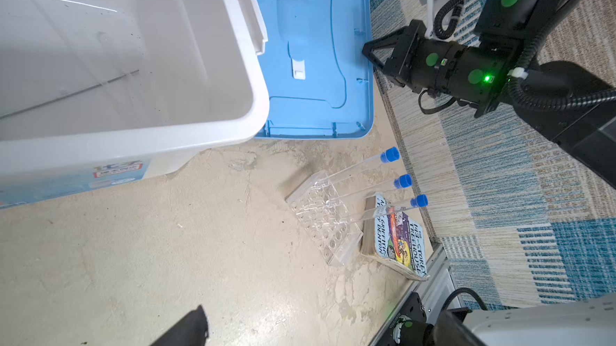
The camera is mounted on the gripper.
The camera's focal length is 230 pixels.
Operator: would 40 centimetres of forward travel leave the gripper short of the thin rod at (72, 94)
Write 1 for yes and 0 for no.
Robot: 0
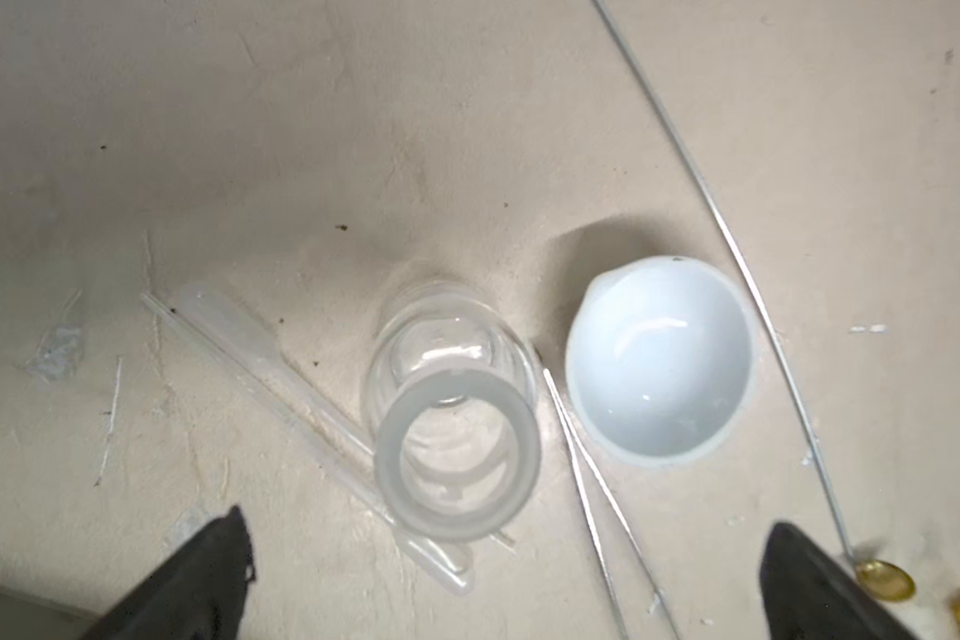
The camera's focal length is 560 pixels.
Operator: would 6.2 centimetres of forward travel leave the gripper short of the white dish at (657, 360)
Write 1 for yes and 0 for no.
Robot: 1
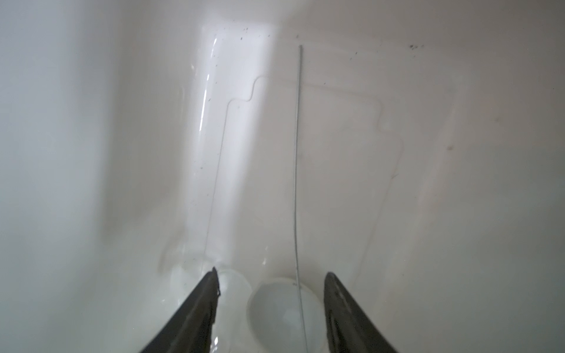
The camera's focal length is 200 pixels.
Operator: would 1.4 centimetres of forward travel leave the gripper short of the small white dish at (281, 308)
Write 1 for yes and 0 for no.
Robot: 1
